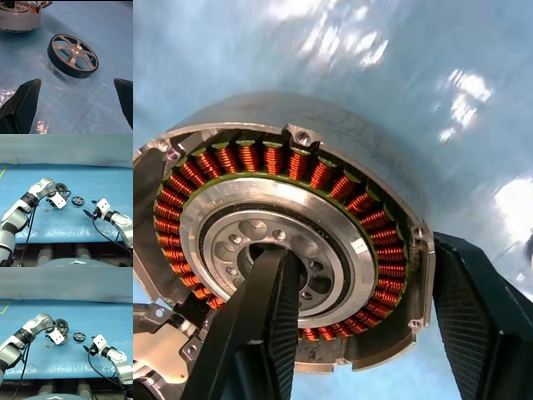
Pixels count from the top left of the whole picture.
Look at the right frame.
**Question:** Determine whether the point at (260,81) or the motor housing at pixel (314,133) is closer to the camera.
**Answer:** motor housing at pixel (314,133)

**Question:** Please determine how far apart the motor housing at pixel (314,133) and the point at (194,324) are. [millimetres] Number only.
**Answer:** 86

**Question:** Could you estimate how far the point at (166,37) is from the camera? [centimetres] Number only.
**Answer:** 11.1

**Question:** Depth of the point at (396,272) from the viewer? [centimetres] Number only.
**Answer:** 9.5

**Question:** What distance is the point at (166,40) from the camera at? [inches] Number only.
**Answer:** 4.4

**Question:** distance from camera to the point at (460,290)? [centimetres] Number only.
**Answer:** 7.6

